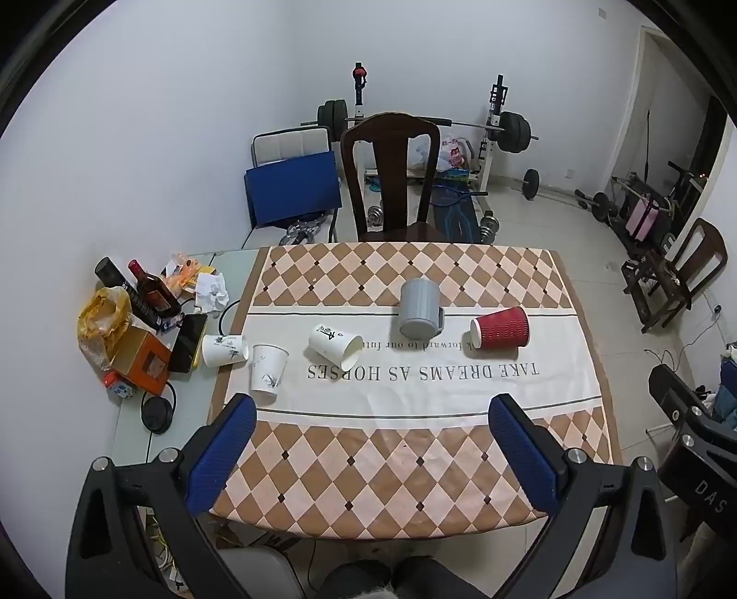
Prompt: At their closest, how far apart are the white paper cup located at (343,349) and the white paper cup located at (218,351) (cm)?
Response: 13.3 cm

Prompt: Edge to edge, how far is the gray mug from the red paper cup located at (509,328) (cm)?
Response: 5.6 cm

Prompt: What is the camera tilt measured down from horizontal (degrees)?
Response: 52 degrees

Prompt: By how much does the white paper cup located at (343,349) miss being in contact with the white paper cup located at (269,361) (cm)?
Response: 4.5 cm

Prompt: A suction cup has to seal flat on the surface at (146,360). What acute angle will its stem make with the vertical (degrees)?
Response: 89 degrees

